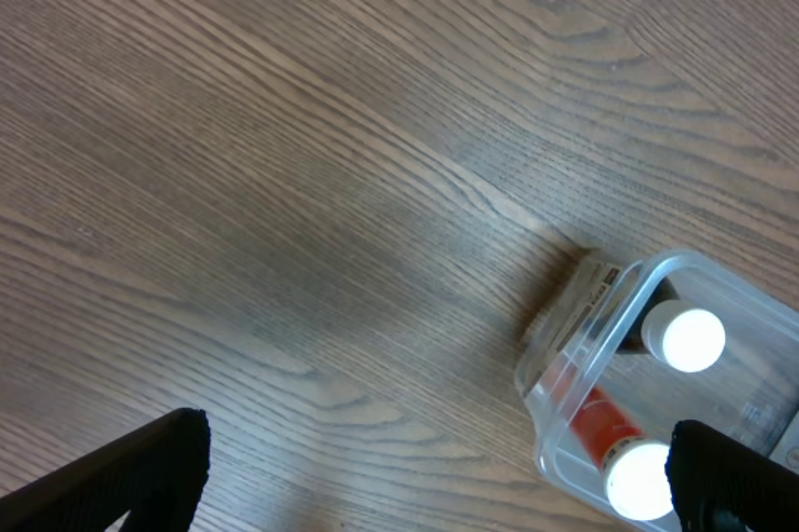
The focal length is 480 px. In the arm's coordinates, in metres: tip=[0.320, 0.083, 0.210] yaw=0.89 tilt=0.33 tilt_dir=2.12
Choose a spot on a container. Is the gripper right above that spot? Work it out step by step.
Container: pixel (792, 392)
Going straight down, the gripper lands at: (396, 271)
Gap right in the picture ~ 0.294 m
Gap up in the picture ~ -0.093 m
Picture right, in the arm's axes = (cos(yaw), sin(yaw)) = (cos(0.89), sin(0.89)) = (0.629, 0.777)
Picture up, in the arm's axes = (-sin(yaw), cos(yaw)) = (-0.777, 0.629)
Move = gap right * picture right + gap up * picture up = 0.294 * (0.629, 0.777) + (-0.093) * (-0.777, 0.629) = (0.257, 0.170) m
New position = tip + move = (0.320, 0.083) + (0.257, 0.170) = (0.577, 0.253) m
Distance to move = sqrt(0.257**2 + 0.170**2) = 0.308 m
Lined up (within 0.02 m)? 0.308 >= 0.02, so no
